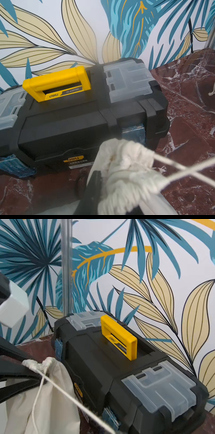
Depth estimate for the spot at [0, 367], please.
0.19 m

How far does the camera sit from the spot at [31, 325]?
0.81 m

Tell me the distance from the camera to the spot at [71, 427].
0.25 m

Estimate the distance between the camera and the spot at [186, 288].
0.50 m

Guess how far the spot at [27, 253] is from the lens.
0.69 m

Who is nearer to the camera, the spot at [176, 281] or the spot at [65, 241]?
the spot at [176, 281]

